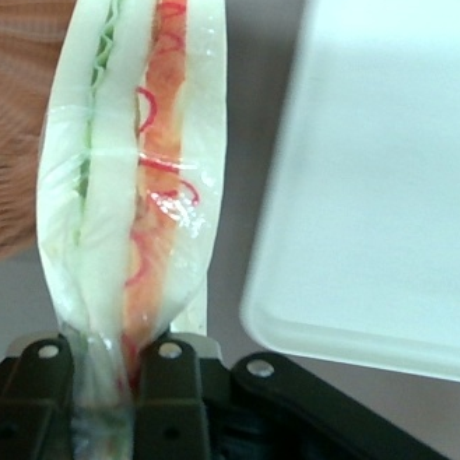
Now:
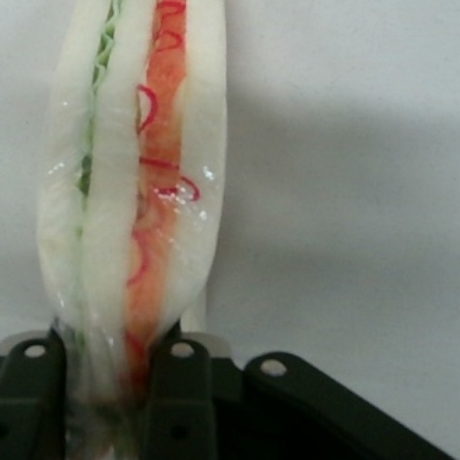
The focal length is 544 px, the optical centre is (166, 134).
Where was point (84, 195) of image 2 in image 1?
moved
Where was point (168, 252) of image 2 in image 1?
moved
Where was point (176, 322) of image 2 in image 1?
on the gripper
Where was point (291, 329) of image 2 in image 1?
out of view
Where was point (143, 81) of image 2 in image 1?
moved
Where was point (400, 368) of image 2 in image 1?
out of view
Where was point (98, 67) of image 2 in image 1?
moved
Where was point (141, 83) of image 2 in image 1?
moved
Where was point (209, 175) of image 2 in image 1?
moved
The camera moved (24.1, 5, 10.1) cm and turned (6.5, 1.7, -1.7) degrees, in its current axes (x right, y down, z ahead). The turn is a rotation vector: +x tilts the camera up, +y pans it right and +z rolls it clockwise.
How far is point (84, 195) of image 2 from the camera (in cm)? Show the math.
In image 1: it moved, so can't triangulate
Depth ≈ 12.8 cm
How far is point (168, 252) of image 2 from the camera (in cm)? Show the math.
In image 1: it moved, so can't triangulate
Depth ≈ 12.3 cm
